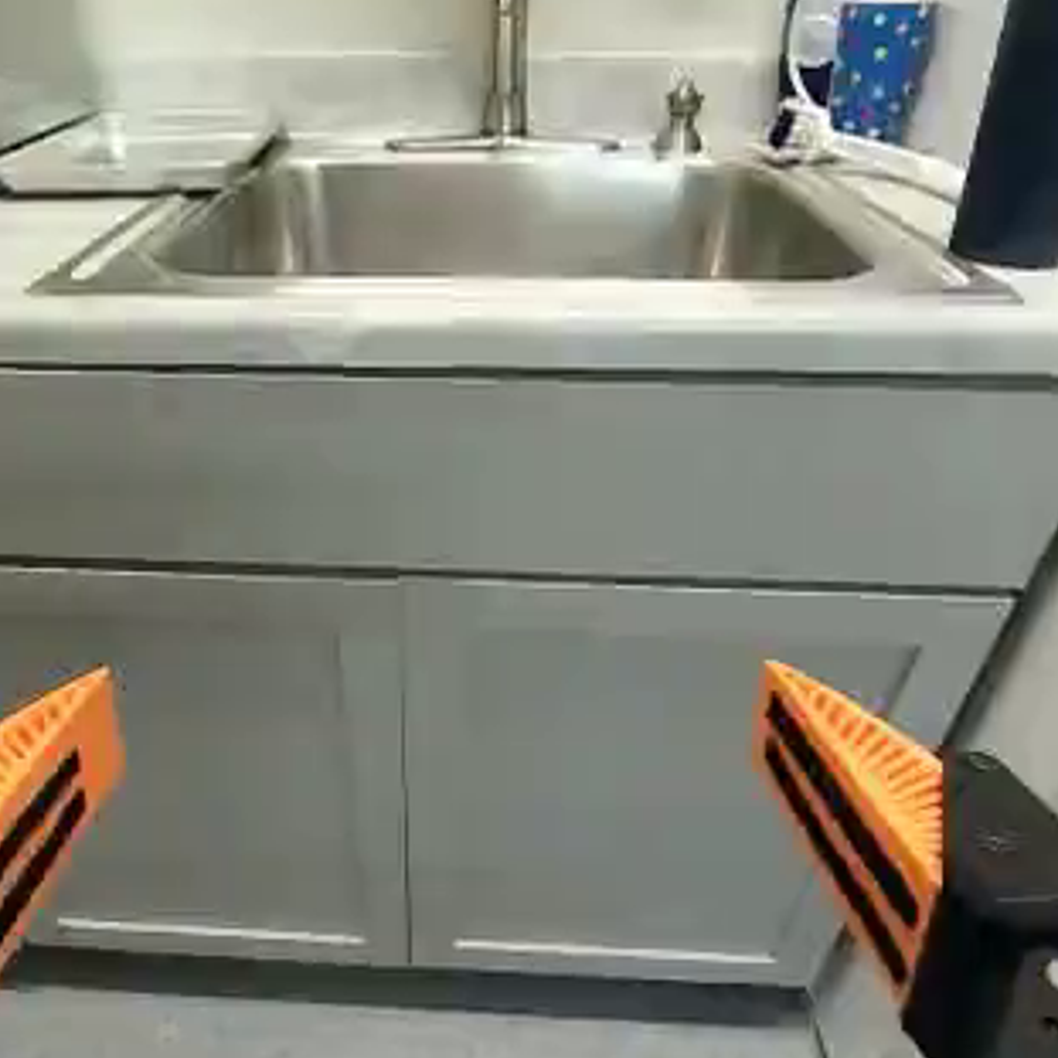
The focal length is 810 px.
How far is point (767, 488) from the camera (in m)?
0.554
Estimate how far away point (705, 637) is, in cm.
64.4
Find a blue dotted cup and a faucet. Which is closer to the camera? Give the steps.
Blue dotted cup: at (886, 32), depth: about 76.5 cm
Faucet: at (508, 107), depth: about 87.3 cm
Compare the depths: 76.5 < 87.3
Closer: blue dotted cup
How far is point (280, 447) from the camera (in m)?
0.552
